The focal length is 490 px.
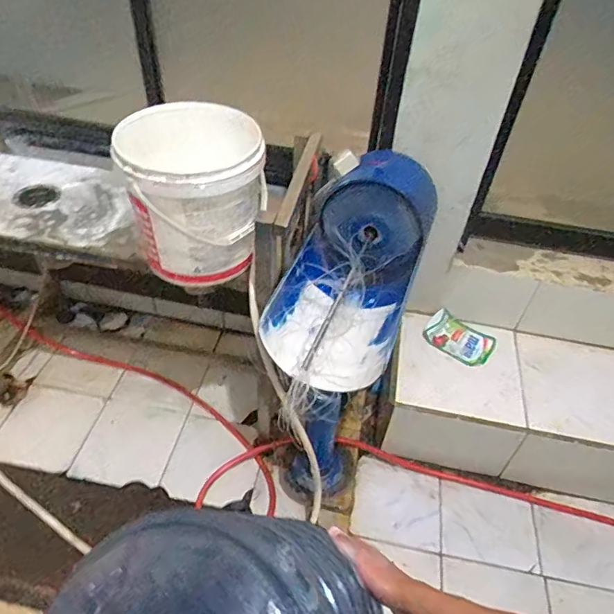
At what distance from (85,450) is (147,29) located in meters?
1.307

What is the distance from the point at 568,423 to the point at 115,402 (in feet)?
4.874

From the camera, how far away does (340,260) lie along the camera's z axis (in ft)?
4.001

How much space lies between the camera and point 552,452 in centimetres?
148.9

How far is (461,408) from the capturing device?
146.6cm

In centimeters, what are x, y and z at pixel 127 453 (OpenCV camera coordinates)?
(-60.1, 49.2, 163.9)

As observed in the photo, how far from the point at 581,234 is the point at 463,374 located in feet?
2.076

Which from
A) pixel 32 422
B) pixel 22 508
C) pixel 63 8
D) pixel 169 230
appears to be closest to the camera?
pixel 169 230

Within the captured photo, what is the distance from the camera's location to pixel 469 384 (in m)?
1.517

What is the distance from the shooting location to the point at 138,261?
1179 millimetres

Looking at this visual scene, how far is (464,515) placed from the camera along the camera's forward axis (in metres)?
1.514

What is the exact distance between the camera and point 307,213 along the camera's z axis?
1362 mm

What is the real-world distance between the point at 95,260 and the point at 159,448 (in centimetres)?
73.5

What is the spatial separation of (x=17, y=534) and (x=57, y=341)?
26.44 inches

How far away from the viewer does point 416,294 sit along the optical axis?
175.9 cm

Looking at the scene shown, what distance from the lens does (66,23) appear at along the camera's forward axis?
1356mm

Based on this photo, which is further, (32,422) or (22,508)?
(32,422)

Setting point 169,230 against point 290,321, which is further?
point 290,321

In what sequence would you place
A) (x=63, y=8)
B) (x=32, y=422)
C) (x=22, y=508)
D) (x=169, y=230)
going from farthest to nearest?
(x=32, y=422), (x=22, y=508), (x=63, y=8), (x=169, y=230)

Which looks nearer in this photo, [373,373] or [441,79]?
[373,373]

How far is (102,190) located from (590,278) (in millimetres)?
1509

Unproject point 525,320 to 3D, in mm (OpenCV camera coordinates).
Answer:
(747, 46, 1668)

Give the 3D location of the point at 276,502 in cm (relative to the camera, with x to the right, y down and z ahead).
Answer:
(-9.7, 61.1, 152.8)
